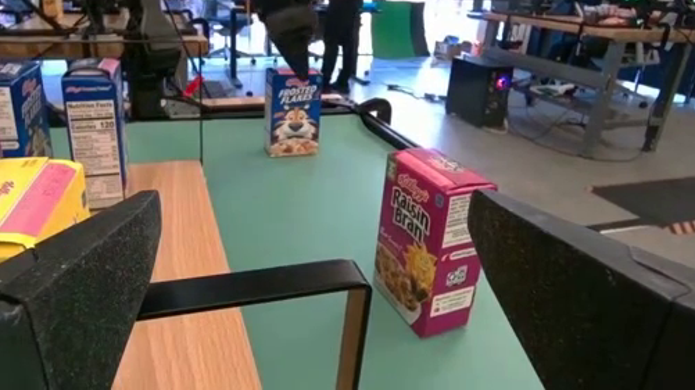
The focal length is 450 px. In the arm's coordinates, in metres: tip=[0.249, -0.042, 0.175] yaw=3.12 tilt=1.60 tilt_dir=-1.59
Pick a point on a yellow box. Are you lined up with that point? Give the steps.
Yellow box: pixel (18, 201)
Where the gripper would land if lowered vertically: (321, 268)
Offset right in the image ≈ -0.101 m
Offset up in the image ≈ 0.042 m
Image right, in the arm's axes = (cos(yaw), sin(yaw)) = (cos(3.12), sin(3.12)) = (-1.000, 0.022)
Image up, in the arm's axes = (-sin(yaw), cos(yaw)) = (-0.022, -1.000)
Move = offset right × image right + offset up × image up = -0.101 × (-1.000, 0.022) + 0.042 × (-0.022, -1.000) = (0.100, -0.044) m
Target = tip + move = (0.249, -0.042) + (0.100, -0.044) = (0.349, -0.086) m
Distance to move = √(0.100² + (-0.044)²) = 0.109 m
Lined up (within 0.02 m)? 0.109 ≥ 0.02, so no
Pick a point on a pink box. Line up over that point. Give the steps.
Pink box: pixel (426, 256)
Where the gripper would land if lowered vertically: (321, 268)
Offset right in the image ≈ 0.095 m
Offset up in the image ≈ 0.176 m
Image right, in the arm's axes = (cos(yaw), sin(yaw)) = (cos(3.12), sin(3.12)) = (-1.000, 0.022)
Image up, in the arm's axes = (-sin(yaw), cos(yaw)) = (-0.022, -1.000)
Move = offset right × image right + offset up × image up = 0.095 × (-1.000, 0.022) + 0.176 × (-0.022, -1.000) = (-0.099, -0.174) m
Target = tip + move = (0.249, -0.042) + (-0.099, -0.174) = (0.150, -0.216) m
Distance to move = √((-0.099)² + (-0.174)²) = 0.200 m
Lined up before the move (within 0.02 m)? 0.200 ≥ 0.02, so no
